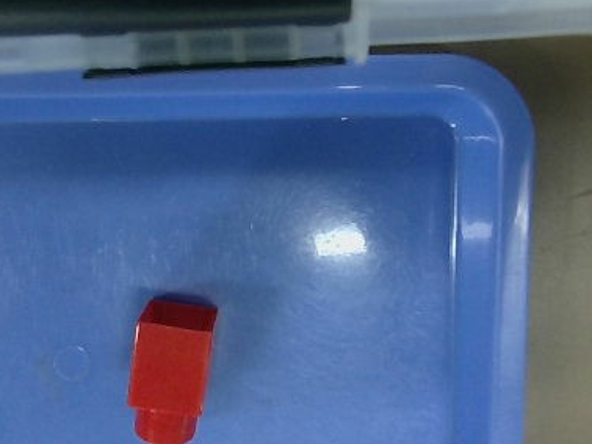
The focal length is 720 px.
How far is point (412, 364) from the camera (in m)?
0.33
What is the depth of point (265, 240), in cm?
32.0
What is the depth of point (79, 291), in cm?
32.2
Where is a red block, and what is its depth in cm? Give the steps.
Position in the image: (171, 361)
Edges: (132, 369), (206, 379)
Size in pixels = √((206 - 132)² + (379 - 369)²) = 75 px
Physical size ≈ 3.1 cm
Depth = focal length · physical size / size in pixels = 720 · 3.1 / 75 = 29.8 cm
